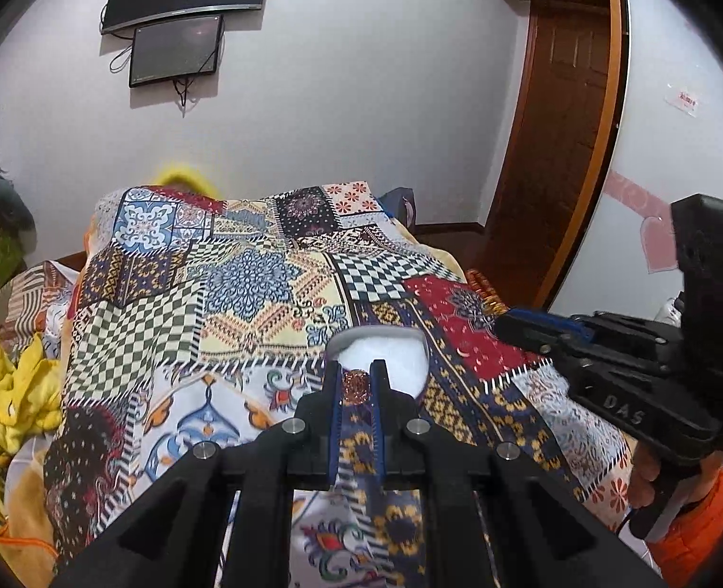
Q: depth from camera for the surface at x=398, y=119
A rough figure will do. Answer in a sentence.
A: The camera is separated from the surface at x=398, y=119 by 55 inches.
Q: Going by depth from the camera, is the surface at x=273, y=393 the nearer one relative to the surface at x=307, y=398? (yes/no)
A: No.
Q: Tell me if the surface at x=420, y=195 is beyond 38 inches from the camera. (yes/no)
A: Yes.
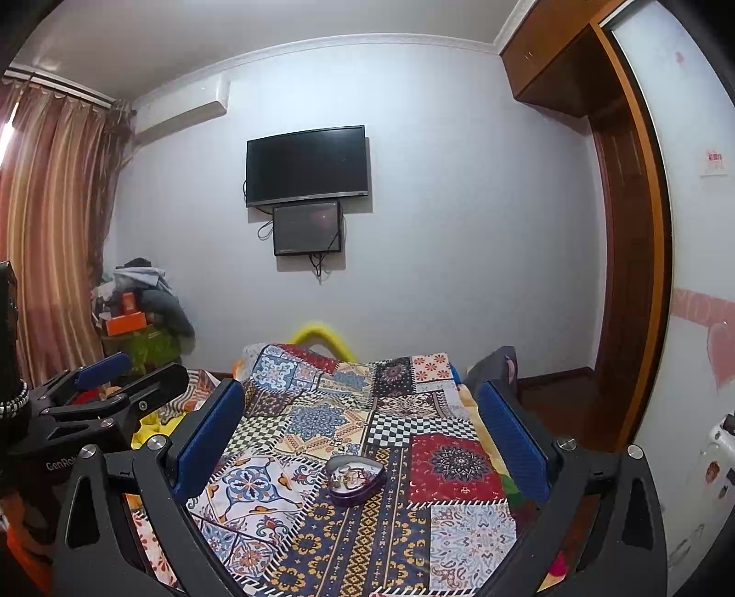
Q: depth from camera for the surface at x=529, y=278
A rough figure will do. Answer in a sentence.
A: The camera is separated from the surface at x=529, y=278 by 63 inches.
Q: Tell me if the surface at x=386, y=149 is beyond 100 inches from the camera. (yes/no)
A: No.
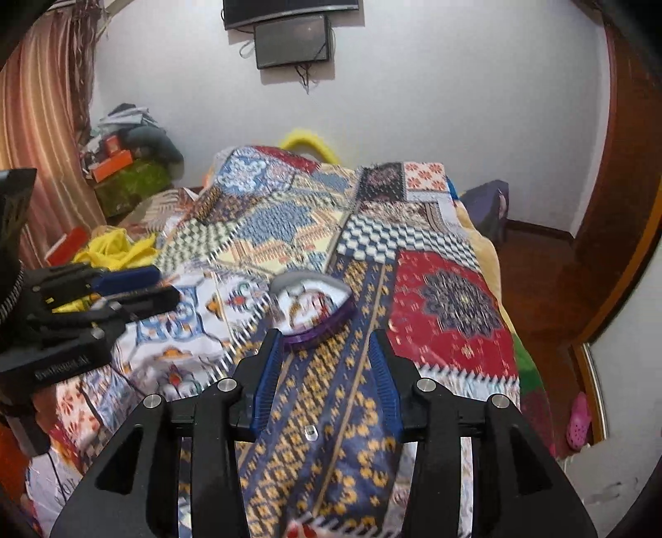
Q: depth from camera for the surface at x=209, y=210
A rough figure will do. Answer in a sentence.
A: The camera is separated from the surface at x=209, y=210 by 23 inches.
Q: Tell me if the surface at x=517, y=195 is beyond 20 inches from the camera. (yes/no)
A: Yes.
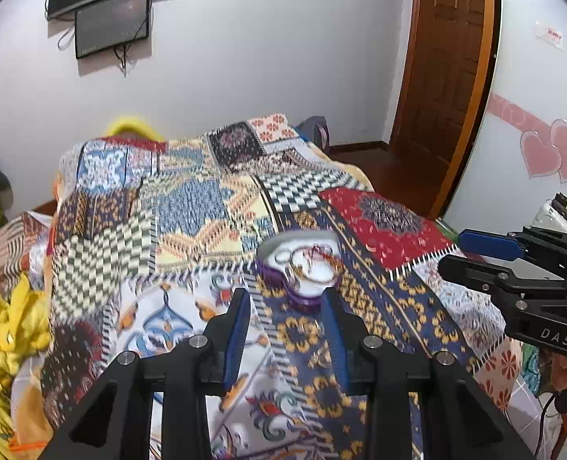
Q: depth from camera for the surface at x=211, y=209
A rough figure will do. Answer in a sentence.
A: The camera is separated from the surface at x=211, y=209 by 13 inches.
Q: Tell me if the surface at x=119, y=57 is beyond 10 inches from the camera. (yes/no)
A: Yes.
